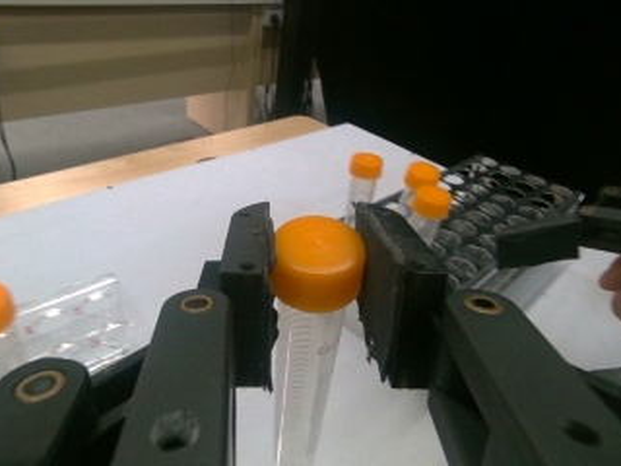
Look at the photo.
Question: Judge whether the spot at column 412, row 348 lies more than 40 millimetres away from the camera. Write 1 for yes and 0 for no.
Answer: 1

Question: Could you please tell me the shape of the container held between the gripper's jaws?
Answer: A long, slender cylinder

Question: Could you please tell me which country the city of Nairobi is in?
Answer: Kenya

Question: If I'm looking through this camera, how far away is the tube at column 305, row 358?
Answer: around 104 millimetres

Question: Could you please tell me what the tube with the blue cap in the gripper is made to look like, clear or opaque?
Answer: The tube in the gripper is clear, but its cap is orange rather than blue.

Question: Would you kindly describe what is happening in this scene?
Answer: A dark gripper is holding a clear tube with an orange cap above a white tabletop. Behind it are more orange-capped tubes and a dark rack with many round openings, and a clear plastic item lies on the left. Part of a person's hand is just visible at the right edge.

